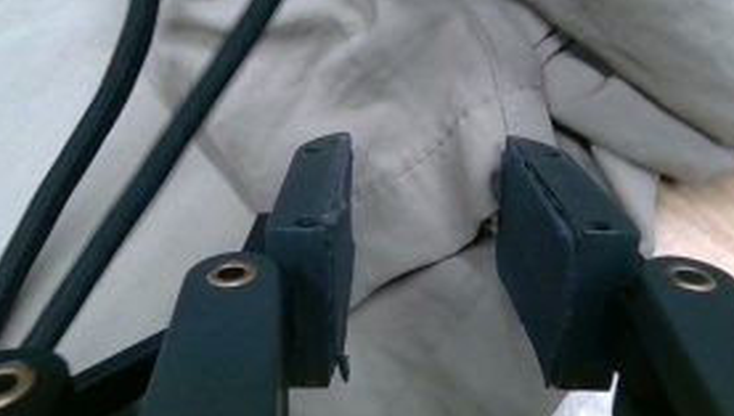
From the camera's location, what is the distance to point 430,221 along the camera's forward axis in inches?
4.47

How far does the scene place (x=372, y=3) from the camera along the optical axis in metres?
0.129

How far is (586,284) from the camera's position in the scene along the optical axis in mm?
75

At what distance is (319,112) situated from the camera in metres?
0.125

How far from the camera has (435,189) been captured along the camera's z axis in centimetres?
11.6

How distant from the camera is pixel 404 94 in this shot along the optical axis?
0.411ft

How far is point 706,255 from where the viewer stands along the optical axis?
0.116 metres
